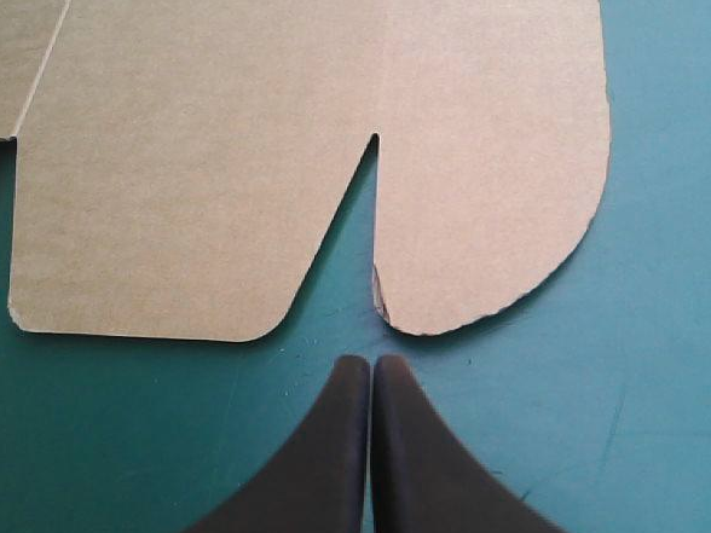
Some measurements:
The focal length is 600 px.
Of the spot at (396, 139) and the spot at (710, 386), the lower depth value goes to the spot at (710, 386).
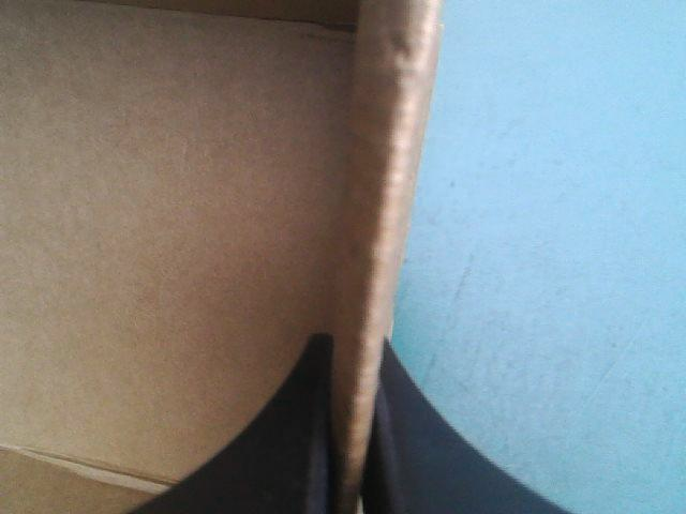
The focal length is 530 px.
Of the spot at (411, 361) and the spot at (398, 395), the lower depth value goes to the spot at (398, 395).
